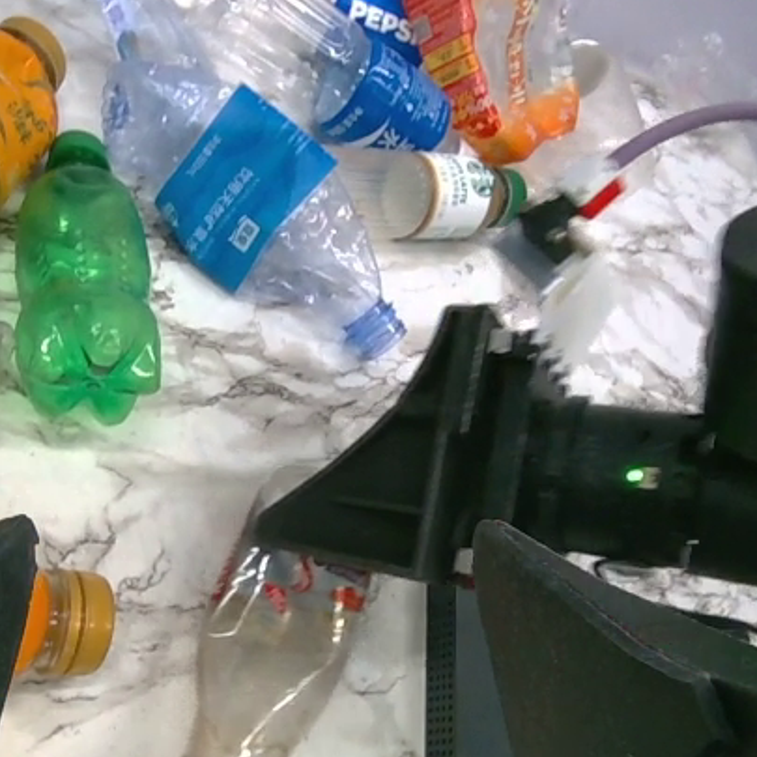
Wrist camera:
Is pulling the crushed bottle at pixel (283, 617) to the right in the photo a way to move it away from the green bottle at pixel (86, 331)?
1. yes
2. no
1
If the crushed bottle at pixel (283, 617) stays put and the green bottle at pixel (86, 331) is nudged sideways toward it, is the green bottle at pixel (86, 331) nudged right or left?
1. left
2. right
2
